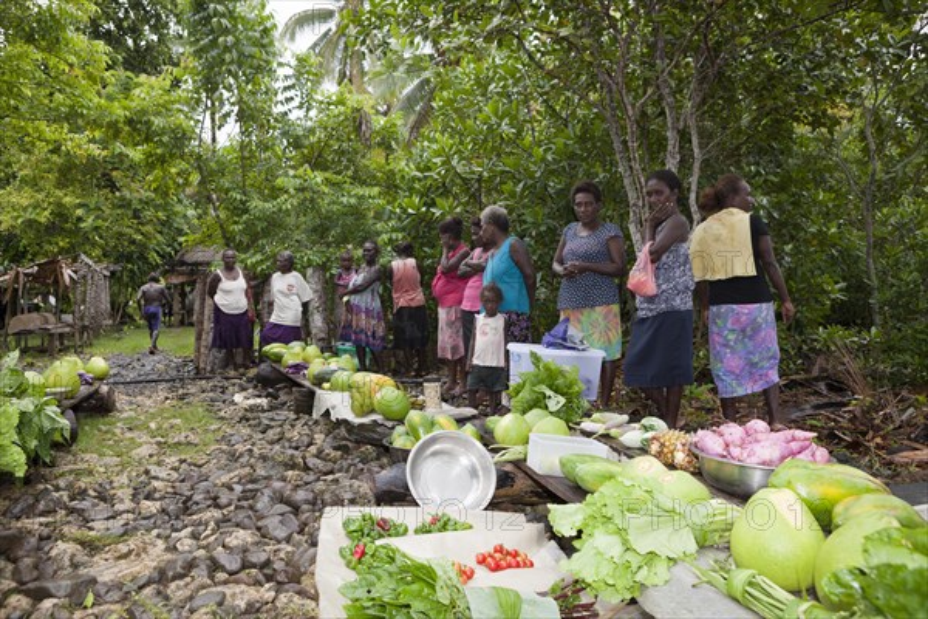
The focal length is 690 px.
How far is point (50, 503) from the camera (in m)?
4.293
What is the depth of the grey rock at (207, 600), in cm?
301.3
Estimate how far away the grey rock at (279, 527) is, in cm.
392.6
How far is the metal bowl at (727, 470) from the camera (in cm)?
282.8
